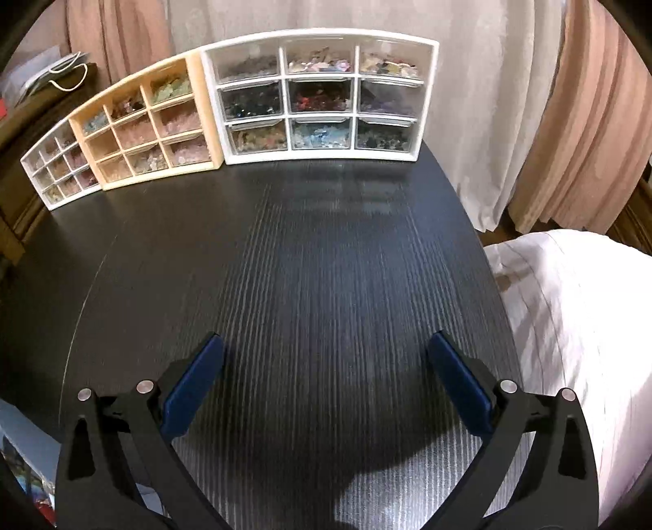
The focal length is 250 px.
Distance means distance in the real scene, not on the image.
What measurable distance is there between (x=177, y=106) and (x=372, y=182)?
0.611 ft

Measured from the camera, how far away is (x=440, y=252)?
0.490 ft

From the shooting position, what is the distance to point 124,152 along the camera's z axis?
0.183m

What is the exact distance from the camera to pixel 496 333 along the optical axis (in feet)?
0.377

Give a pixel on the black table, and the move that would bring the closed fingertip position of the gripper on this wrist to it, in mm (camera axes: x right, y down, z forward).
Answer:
[318, 285], offset (-5, -24, 7)

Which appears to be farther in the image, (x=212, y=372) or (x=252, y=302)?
(x=252, y=302)

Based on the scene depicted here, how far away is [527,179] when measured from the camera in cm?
66.5

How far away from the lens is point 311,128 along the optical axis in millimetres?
195

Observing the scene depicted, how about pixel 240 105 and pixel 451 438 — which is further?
pixel 240 105

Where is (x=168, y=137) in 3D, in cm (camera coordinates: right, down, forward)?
(-15.0, -11.9, 18.1)

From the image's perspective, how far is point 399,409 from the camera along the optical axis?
96 mm

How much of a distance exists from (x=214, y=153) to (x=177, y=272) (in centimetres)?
12.0

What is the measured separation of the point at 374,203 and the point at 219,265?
0.376 ft

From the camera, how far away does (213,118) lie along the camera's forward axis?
17.4 cm

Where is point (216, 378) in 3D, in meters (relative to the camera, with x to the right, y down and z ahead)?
(-0.054, 0.056, 0.104)

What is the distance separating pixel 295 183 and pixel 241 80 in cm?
10.1

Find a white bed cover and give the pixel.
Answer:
(579,326)

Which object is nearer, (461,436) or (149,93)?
(461,436)

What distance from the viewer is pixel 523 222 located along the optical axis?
0.750 meters
